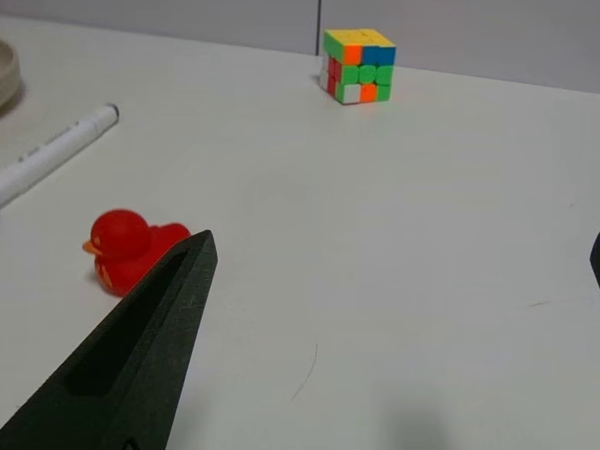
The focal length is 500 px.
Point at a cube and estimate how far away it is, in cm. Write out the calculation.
Pixel: (360, 52)
Opposite edges: (354, 103), (360, 29)
Size in the image = sqrt((360 - 354)^2 + (103 - 29)^2) = 74 px
Physical size ≈ 7.4 cm
Depth = focal length * physical size / size in the image = 500 * 7.4 / 74 = 50.0 cm
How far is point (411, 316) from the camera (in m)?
0.274
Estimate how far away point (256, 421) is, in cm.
21.2
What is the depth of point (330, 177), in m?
0.384
